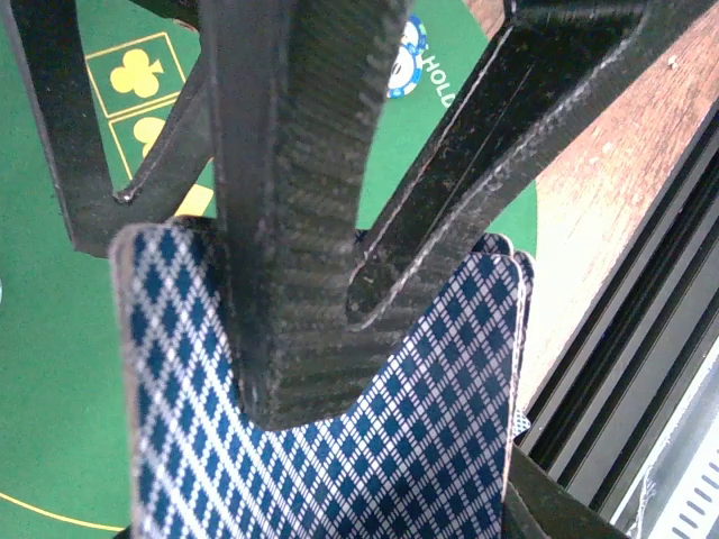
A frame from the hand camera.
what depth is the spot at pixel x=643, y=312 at about 32.4 cm
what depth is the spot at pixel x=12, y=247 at about 27.1 cm
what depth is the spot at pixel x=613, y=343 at about 32.4 cm
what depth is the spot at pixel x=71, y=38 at about 8.5 cm
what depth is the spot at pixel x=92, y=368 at about 27.3 cm
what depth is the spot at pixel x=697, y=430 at about 32.2 cm
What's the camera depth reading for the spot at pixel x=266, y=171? about 3.5 cm
